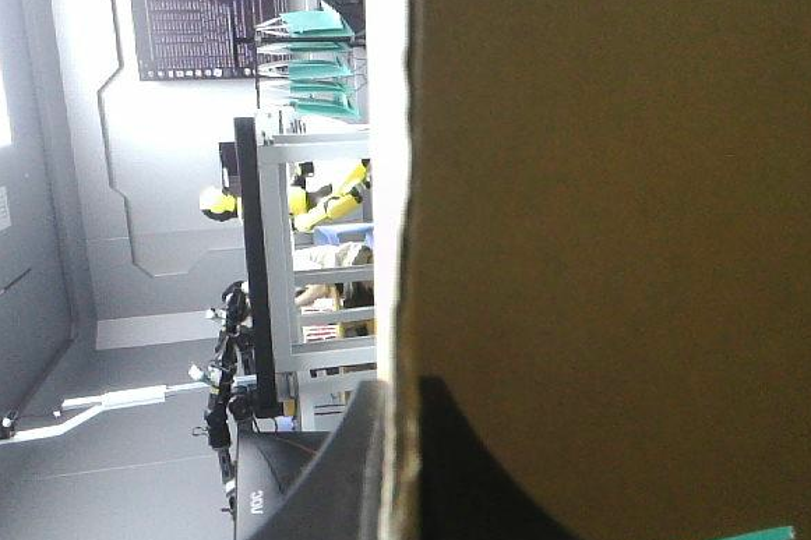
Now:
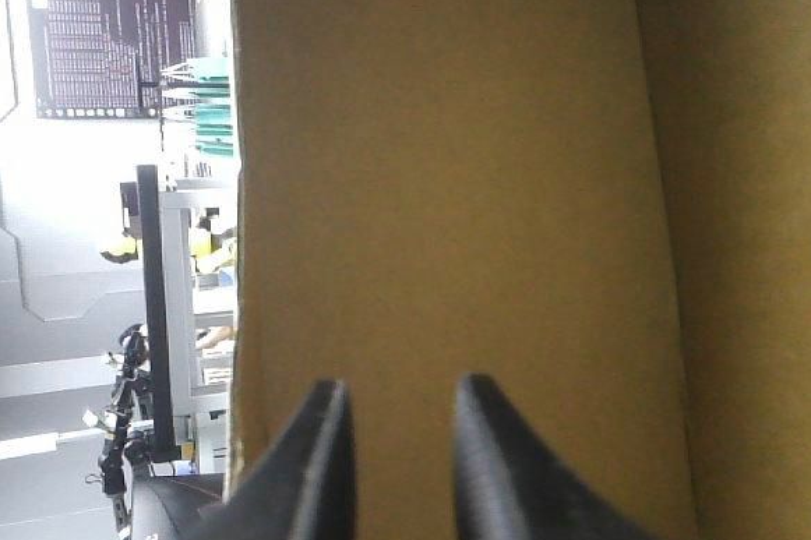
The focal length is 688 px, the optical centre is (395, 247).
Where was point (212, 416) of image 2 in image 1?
[312, 374]
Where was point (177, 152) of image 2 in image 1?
[273, 109]
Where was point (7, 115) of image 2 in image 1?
[112, 78]
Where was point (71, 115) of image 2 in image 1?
[172, 76]
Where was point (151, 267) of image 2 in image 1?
[251, 222]
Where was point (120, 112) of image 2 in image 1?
[217, 72]
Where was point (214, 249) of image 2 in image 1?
[309, 207]
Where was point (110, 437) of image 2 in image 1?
[215, 391]
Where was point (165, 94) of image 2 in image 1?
[259, 50]
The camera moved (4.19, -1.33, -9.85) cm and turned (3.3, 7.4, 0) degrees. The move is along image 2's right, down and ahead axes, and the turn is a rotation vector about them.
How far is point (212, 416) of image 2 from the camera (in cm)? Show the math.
Match in image 1: (312, 374)
Lens distortion: small
With the camera's turn undone = (312, 374) rotated by (-3.3, -7.4, 0) degrees = (218, 419)
Disparity in x = 218 - 212 = 6 px, too small to triangulate
Estimated depth ≈ 207.5 cm
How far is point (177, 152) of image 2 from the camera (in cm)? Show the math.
Match in image 1: (273, 109)
Lens distortion: small
With the camera's turn undone = (273, 109) rotated by (-3.3, -7.4, 0) degrees = (180, 146)
Disparity in y = 146 - 152 = -6 px, too small to triangulate
Estimated depth ≈ 358.1 cm
